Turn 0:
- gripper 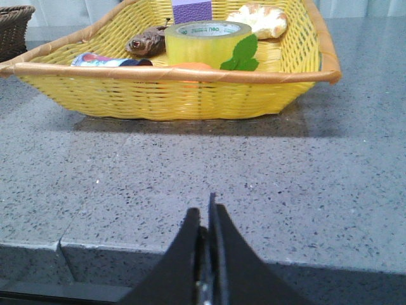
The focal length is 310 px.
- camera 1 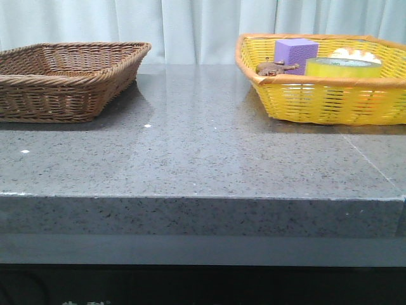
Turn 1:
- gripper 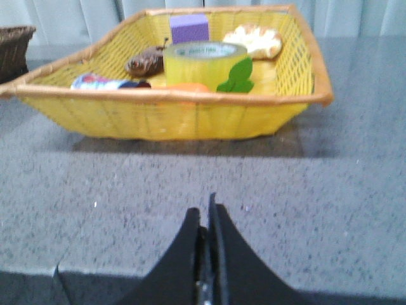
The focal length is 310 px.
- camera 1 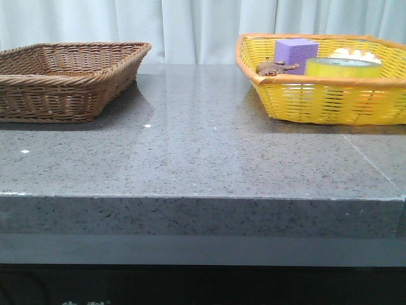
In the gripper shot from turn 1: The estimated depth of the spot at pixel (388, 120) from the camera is 33.5 centimetres.
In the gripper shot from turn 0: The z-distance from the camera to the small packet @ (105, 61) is 30.9 centimetres.
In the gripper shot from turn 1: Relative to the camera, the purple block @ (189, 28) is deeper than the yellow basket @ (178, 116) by 21.4 centimetres.
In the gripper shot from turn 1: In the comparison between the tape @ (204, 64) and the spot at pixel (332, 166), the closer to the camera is the spot at pixel (332, 166).
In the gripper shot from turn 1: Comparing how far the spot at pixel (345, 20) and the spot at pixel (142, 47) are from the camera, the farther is the spot at pixel (345, 20).
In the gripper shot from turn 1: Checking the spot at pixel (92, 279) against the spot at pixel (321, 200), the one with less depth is the spot at pixel (92, 279).
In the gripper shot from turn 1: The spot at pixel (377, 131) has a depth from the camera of 31.6 centimetres.
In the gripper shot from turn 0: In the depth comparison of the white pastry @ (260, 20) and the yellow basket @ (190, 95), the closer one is the yellow basket.
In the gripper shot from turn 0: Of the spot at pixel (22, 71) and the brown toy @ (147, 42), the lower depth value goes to the spot at pixel (22, 71).
